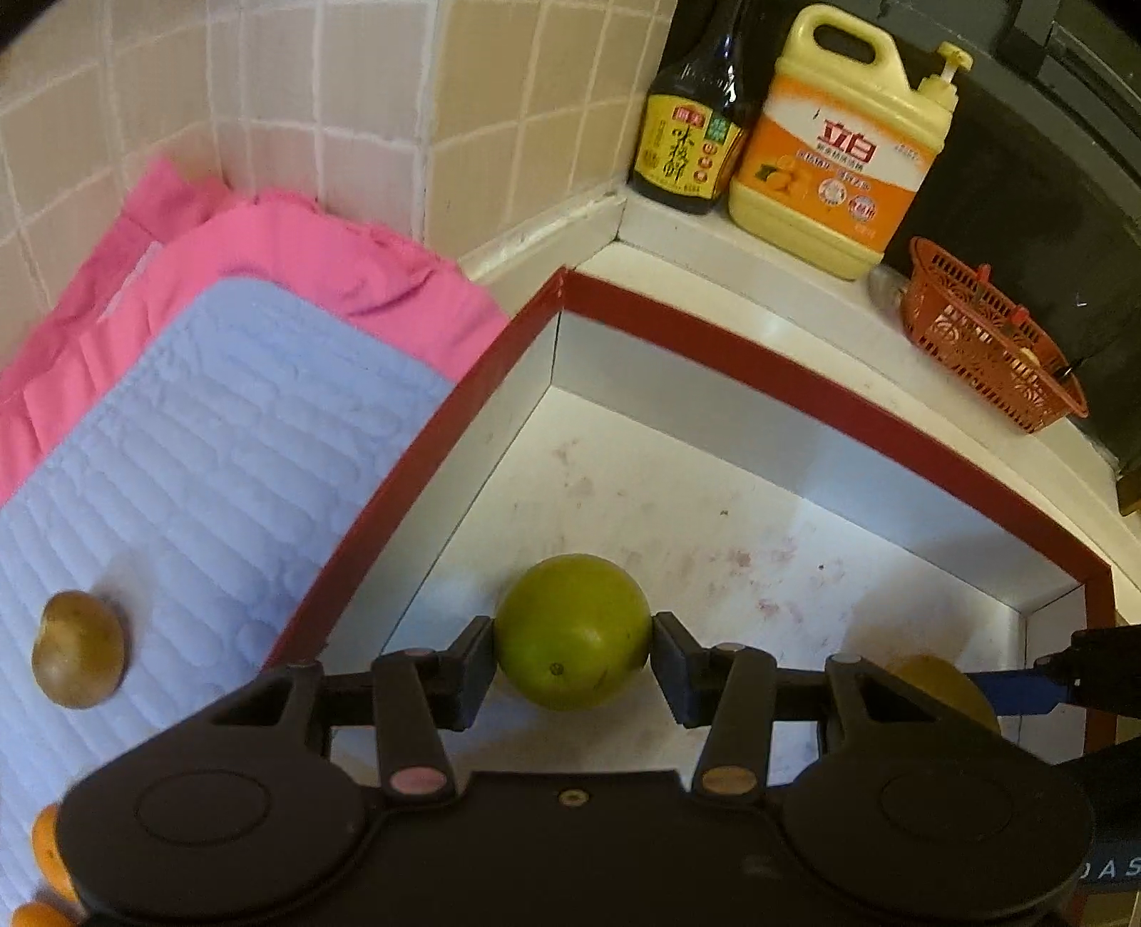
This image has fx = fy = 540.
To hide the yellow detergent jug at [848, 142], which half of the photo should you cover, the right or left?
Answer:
Right
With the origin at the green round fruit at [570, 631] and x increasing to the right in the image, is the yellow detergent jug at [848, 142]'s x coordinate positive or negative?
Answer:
Positive
